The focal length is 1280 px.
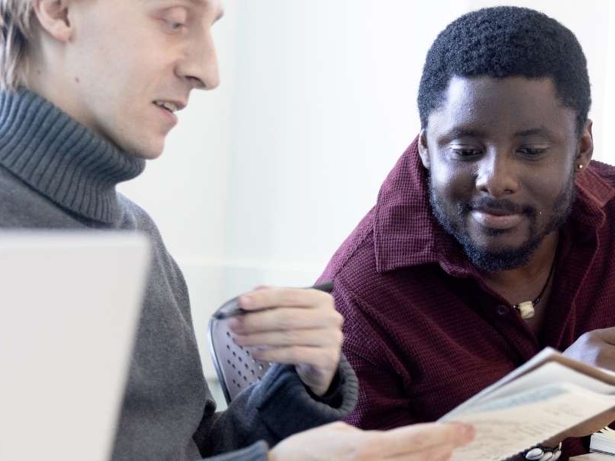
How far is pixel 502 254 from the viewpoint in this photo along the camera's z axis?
1.48m

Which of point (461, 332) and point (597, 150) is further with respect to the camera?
point (597, 150)

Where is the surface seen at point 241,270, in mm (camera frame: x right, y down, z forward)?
(-129, 78, 2525)

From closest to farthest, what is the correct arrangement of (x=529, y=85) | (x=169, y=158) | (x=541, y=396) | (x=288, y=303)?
(x=541, y=396) → (x=288, y=303) → (x=529, y=85) → (x=169, y=158)

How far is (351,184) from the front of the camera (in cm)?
254

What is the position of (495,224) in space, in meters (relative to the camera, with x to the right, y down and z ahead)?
(0.22, -0.01, 1.46)

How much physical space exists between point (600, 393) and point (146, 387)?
390 mm

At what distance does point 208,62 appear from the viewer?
1.14 meters

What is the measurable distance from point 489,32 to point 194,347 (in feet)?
1.77

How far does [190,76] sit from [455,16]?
1.35 m

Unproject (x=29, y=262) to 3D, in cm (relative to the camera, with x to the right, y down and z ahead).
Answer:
(-12, 1, 55)

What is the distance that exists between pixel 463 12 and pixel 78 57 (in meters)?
1.43

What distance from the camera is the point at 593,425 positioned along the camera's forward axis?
131 centimetres

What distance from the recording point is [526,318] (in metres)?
1.56

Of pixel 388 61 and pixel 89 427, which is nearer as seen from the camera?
pixel 89 427

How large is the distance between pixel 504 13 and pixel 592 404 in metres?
0.68

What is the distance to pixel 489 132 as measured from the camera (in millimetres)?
1432

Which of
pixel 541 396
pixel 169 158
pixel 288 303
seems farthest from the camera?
pixel 169 158

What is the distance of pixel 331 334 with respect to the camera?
3.75 feet

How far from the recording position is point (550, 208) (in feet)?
4.90

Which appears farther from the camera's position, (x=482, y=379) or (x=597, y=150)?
(x=597, y=150)

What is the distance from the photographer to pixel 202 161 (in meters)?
2.45

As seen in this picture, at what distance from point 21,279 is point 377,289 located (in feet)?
3.15
